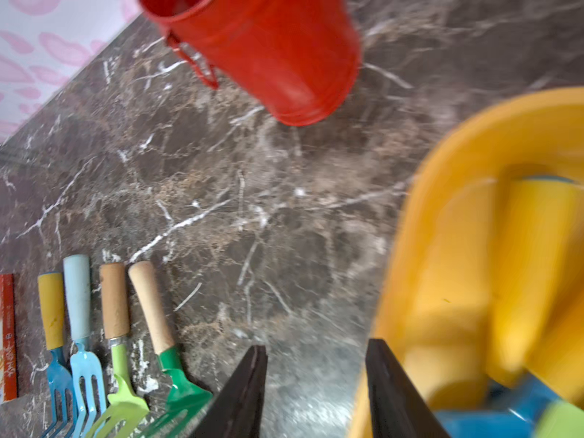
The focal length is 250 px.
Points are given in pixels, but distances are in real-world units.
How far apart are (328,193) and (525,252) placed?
0.12 m

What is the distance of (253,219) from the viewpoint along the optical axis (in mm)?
228

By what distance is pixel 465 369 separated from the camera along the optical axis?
0.462ft

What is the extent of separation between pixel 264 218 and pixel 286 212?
0.078 ft

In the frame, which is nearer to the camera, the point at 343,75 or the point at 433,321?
the point at 433,321

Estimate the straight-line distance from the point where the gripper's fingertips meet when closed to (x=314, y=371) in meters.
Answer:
0.11

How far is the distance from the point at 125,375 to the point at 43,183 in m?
0.36

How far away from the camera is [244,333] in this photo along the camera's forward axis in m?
0.23

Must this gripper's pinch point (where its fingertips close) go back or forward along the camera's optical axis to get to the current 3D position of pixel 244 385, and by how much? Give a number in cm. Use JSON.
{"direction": "back", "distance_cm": 1.9}

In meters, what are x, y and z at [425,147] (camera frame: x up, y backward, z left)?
(0.046, -0.162, -0.092)

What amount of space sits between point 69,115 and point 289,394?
0.51 meters

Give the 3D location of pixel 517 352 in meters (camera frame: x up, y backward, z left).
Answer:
(-0.064, -0.118, -0.117)

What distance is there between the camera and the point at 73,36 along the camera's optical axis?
40.5 cm

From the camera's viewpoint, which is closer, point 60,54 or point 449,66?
point 449,66

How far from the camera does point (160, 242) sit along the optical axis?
0.29 metres

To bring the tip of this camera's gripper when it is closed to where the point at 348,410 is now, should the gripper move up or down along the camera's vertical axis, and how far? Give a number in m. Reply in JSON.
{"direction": "down", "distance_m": 0.078}

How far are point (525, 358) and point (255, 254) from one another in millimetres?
190

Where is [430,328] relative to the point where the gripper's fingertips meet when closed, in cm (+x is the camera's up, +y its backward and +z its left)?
(-1.4, -5.7, -7.7)

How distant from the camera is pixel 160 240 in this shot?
0.29 meters

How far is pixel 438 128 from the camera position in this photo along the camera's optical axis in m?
0.16

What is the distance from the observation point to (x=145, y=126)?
322 mm

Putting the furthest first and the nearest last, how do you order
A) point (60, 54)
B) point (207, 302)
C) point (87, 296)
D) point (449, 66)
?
1. point (60, 54)
2. point (87, 296)
3. point (207, 302)
4. point (449, 66)

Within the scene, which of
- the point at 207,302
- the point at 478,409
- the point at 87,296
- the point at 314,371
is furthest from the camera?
the point at 87,296

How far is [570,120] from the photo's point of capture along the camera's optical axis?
92 mm

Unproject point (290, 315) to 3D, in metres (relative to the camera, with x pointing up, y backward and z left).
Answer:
(-0.074, -0.203, 0.000)

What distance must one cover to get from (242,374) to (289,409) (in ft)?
0.51
